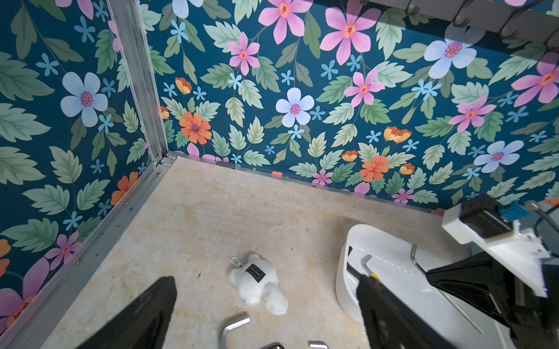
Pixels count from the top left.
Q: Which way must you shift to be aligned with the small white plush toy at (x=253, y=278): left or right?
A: left
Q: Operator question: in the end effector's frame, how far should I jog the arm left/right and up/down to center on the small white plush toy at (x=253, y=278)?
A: left: 2.9 cm, down: 19.3 cm
